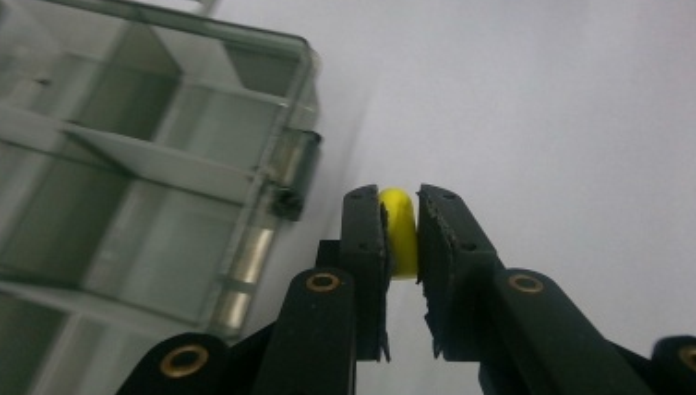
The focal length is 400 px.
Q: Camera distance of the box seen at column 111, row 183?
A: 151 millimetres.
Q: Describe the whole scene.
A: A black two-jaw gripper holds a small, smooth yellow object between its fingertips. To the left is a clear plastic box divided into compartments. Both are seen against a plain, pale surface.
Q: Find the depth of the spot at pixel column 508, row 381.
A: 61 millimetres.
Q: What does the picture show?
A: A black gripper is holding a small yellow object beside a clear compartment box on a pale surface.
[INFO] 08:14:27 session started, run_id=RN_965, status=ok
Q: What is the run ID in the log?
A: The run ID is RN_965.
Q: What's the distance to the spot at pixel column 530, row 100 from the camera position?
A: 170 millimetres.
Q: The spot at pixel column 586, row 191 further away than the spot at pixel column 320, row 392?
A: Yes.
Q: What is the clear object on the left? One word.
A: Box
